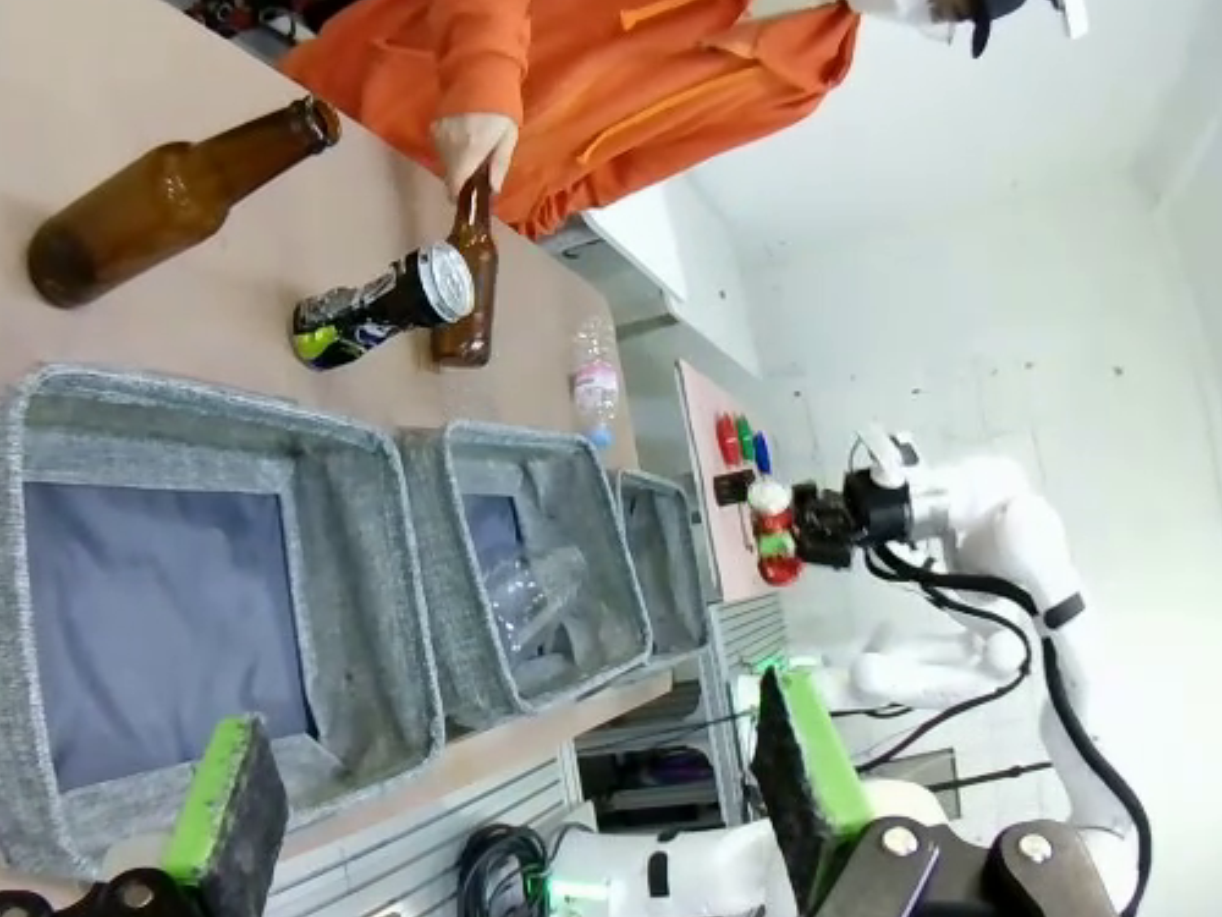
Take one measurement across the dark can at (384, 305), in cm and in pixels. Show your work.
Physical size ≈ 13.6 cm
Edge pixels: (293, 342), (468, 272)
Size in the image = √((468 - 293)² + (342 - 272)²) = 188 px
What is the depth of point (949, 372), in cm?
315.0
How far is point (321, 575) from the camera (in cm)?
57.3
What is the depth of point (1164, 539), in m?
2.660
